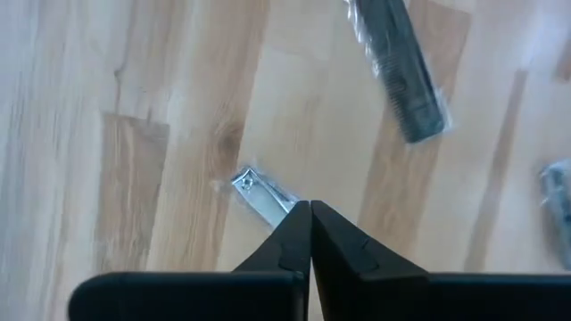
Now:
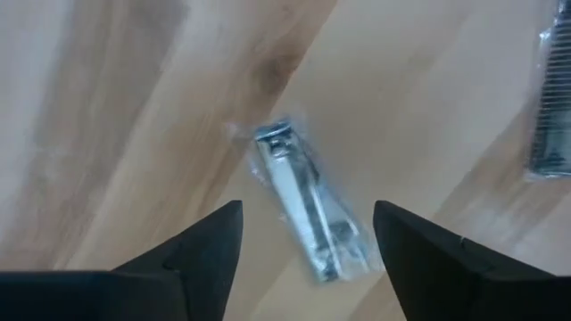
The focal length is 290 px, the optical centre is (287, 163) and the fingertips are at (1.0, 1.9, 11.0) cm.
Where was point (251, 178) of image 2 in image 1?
[239, 210]
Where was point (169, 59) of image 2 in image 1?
[166, 157]
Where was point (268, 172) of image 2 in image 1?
[247, 201]
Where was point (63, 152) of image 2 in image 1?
[116, 238]
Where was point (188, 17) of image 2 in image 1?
[170, 130]
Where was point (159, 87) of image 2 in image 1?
[165, 175]
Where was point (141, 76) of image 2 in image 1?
[152, 172]
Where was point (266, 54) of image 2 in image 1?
[222, 134]
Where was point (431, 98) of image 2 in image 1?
[329, 124]
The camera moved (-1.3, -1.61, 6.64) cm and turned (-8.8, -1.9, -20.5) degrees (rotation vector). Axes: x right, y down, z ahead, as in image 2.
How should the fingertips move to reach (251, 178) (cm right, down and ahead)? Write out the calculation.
In image 1: (239, 210)
Lens distortion: small
With the camera's turn undone = (239, 210) rotated by (8.8, 1.9, 20.5) degrees = (244, 148)
Parallax in y = 148 − 178 = -30 px
Pixels from centre = 148 − 163 = -15 px
Depth = (focal length × move down − pixels from centre × move ahead) / parallax = (290 × (-1.61) − (-15) × 6.64) / (-30) = (-466.9 − (-99.6)) / (-30) = -367.3 / (-30) = 12.2 cm
Right of the camera = (x − centre x) × depth / focal length = (251 − 287) × 12.2 / 290 = -1.5 cm
Down from the camera = (y − centre y) × depth / focal length = (178 − 163) × 12.2 / 290 = 0.6 cm
Offset = (right, down, depth) − fingertips = (-1.5, 0.6, 12.2) − (1.0, 1.9, 11.0) = (-2.5, -1.3, 1.2) cm
Would closing now pinch that exact spot? no
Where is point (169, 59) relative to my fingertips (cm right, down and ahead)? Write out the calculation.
In image 1: (166, 157)
Lens distortion: small
With the camera's turn undone = (166, 157) rotated by (8.8, 1.9, 20.5) degrees = (192, 72)
Parallax in x = 192 − 169 = 23 px
Pixels from centre = 192 − 287 = -95 px
Depth = (focal length × move right − pixels from centre × move ahead) / parallax = (290 × (-1.3) − (-95) × 6.64) / 23 = (-377 − (-630.8)) / 23 = 253.8 / 23 = 11.0 cm
Right of the camera = (x − centre x) × depth / focal length = (169 − 287) × 11.0 / 290 = -4.5 cm
Down from the camera = (y − centre y) × depth / focal length = (59 − 163) × 11.0 / 290 = -3.9 cm
Offset = (right, down, depth) − fingertips = (-4.5, -3.9, 11.0) − (1.0, 1.9, 11.0) = (-5.5, -5.8, 0.0) cm
Would closing now pinch that exact spot? no
